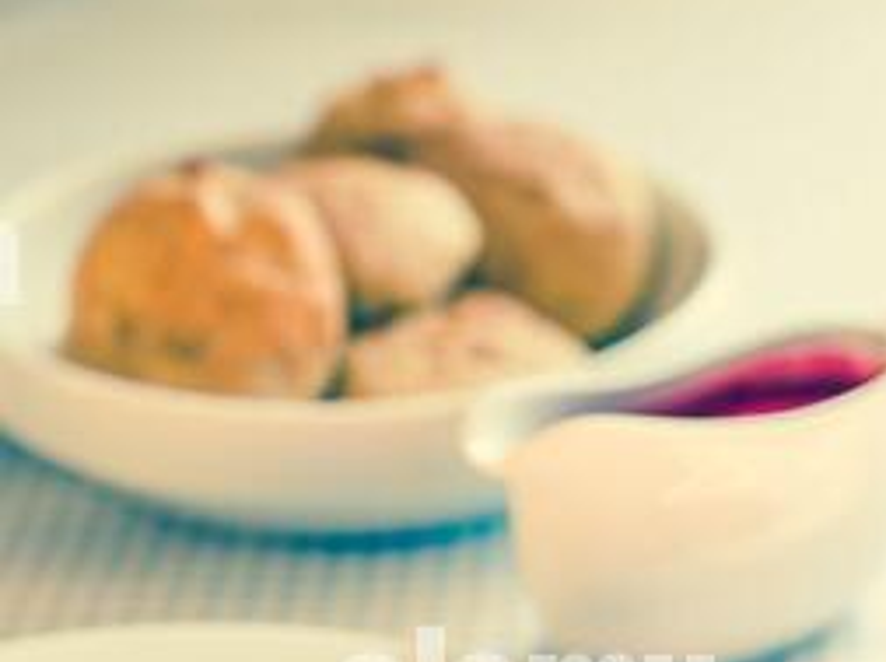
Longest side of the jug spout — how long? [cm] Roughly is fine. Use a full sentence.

End to end, the jug spout spans about 4 centimetres.

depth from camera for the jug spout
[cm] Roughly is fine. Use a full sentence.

The z-distance from the camera to the jug spout is 81 centimetres.

